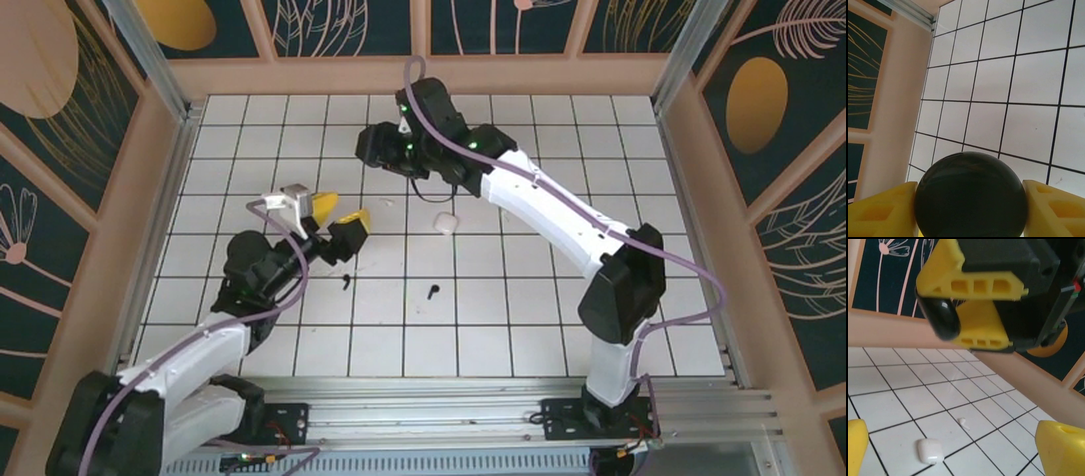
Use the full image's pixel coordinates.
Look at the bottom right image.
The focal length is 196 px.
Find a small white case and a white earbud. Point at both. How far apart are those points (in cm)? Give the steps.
Small white case: at (929, 450), depth ≈ 34.4 cm
White earbud: at (962, 422), depth ≈ 46.0 cm
Gap across the image ≈ 6.8 cm
Depth gap = 46.0 - 34.4 = 11.6 cm
Total distance = sqrt(gap across the image^2 + depth gap^2) = sqrt(6.8^2 + 11.6^2) = 13.4 cm
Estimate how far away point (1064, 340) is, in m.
0.708
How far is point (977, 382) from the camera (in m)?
0.680
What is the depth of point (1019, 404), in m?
0.667
